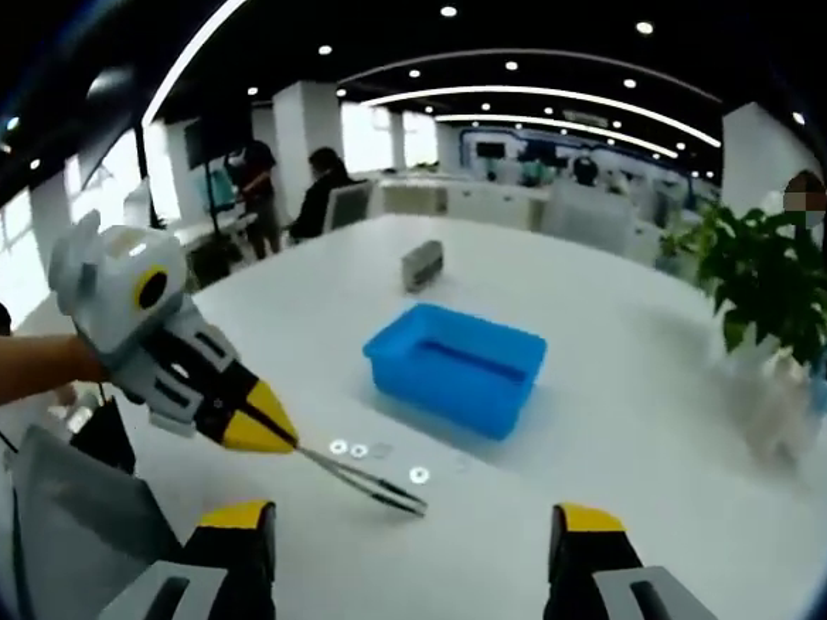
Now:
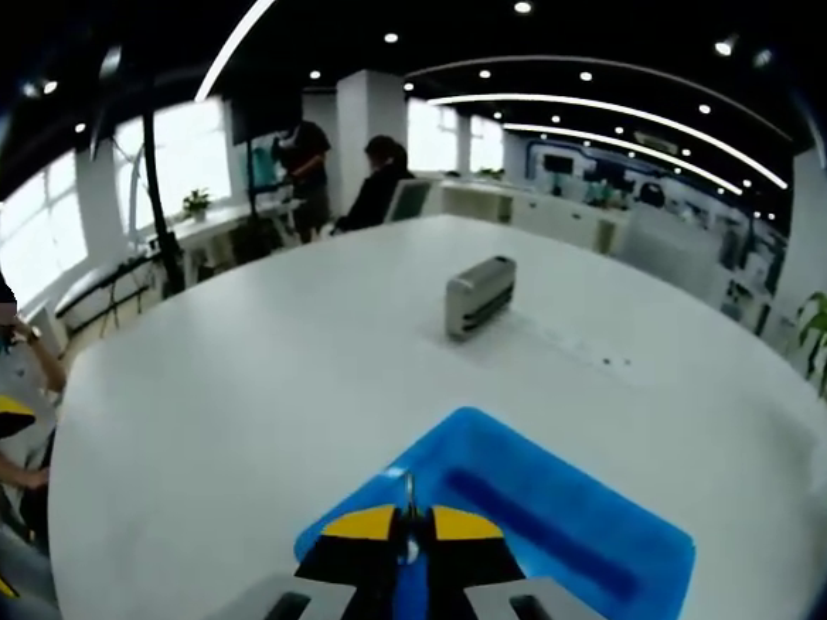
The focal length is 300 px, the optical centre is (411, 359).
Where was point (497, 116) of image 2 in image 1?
[429, 110]
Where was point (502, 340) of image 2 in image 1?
[439, 289]
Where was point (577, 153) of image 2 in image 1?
[509, 137]
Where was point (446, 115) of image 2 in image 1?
[379, 114]
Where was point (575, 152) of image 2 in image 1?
[507, 135]
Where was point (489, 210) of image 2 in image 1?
[427, 203]
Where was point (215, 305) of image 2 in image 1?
[235, 298]
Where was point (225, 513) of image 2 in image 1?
[304, 384]
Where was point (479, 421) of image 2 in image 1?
[427, 308]
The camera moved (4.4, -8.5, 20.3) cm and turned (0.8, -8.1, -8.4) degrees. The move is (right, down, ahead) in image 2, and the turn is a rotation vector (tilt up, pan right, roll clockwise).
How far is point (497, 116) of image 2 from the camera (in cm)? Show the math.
In image 1: (429, 110)
Lens distortion: too large to triangulate
Depth ~ 407.9 cm
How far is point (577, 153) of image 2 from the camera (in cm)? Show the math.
In image 1: (509, 137)
Lens distortion: too large to triangulate
Depth ~ 379.9 cm
